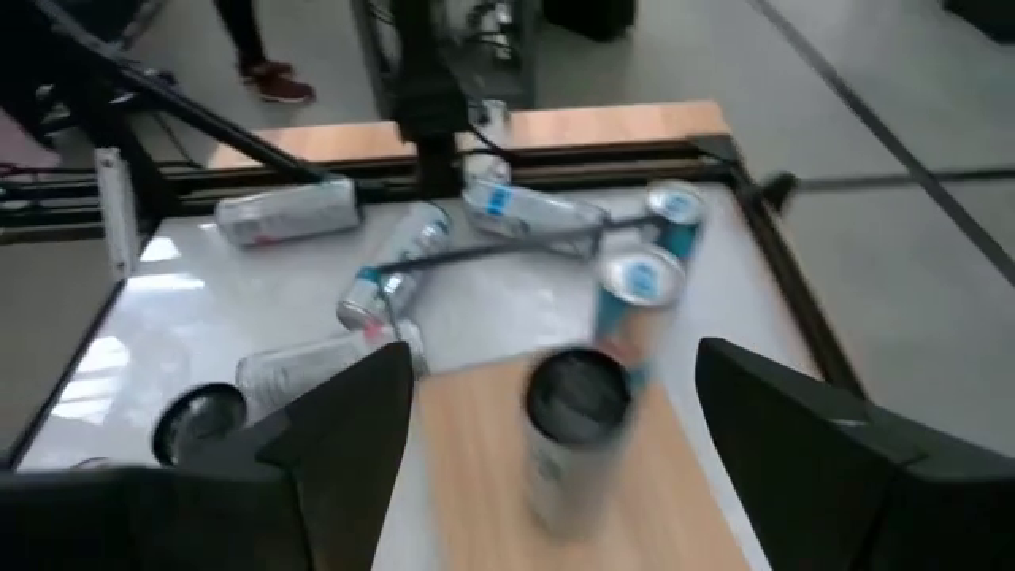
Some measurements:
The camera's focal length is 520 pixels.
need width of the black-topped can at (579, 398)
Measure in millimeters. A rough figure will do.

approximately 48 millimetres

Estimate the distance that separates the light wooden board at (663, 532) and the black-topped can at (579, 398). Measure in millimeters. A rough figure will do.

approximately 165 millimetres

